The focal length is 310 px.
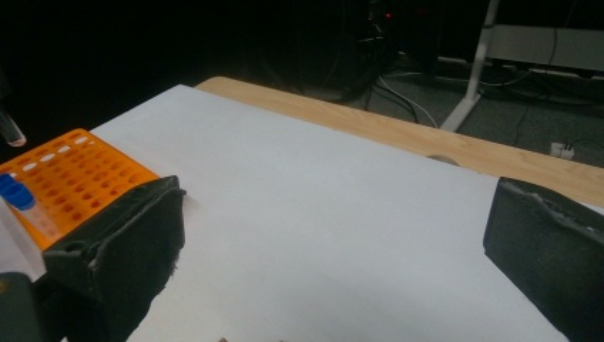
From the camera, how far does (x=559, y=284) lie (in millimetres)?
65

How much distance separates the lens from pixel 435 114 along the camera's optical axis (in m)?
1.59

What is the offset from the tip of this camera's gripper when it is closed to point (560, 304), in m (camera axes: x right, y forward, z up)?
(0.045, -0.048, -0.022)

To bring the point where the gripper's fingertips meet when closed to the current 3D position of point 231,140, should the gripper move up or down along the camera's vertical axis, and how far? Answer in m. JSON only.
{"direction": "up", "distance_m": 0.053}

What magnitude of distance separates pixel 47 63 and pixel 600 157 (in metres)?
1.97

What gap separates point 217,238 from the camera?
0.33m

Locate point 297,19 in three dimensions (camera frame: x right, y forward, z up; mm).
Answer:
(-21, 1490, 730)

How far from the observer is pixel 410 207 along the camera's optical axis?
334mm

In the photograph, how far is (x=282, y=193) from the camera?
1.235ft

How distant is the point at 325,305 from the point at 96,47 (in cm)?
115.0

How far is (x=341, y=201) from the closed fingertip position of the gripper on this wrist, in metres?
0.25

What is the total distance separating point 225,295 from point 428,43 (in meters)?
1.67

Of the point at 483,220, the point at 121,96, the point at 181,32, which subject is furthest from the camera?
the point at 181,32

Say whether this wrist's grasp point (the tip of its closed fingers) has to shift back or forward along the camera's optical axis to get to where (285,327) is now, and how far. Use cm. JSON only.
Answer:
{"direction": "forward", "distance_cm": 14.1}

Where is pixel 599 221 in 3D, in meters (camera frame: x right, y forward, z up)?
(0.059, 0.061, -0.010)

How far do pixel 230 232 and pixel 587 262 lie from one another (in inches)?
12.33

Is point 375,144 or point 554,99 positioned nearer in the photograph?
point 375,144

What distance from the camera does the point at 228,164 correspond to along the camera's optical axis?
433 millimetres

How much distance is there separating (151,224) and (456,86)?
2.02m

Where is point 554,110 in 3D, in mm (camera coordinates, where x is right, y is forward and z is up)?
(1221, 1480, 289)

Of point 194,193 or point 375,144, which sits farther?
point 375,144

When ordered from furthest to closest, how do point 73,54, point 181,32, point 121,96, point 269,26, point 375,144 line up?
point 269,26, point 181,32, point 121,96, point 73,54, point 375,144

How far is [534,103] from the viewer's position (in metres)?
1.55

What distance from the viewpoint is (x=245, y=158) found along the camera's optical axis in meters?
0.44

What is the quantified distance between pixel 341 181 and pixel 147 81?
1.12m

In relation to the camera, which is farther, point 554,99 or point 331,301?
point 554,99

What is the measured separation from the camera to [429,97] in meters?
1.73
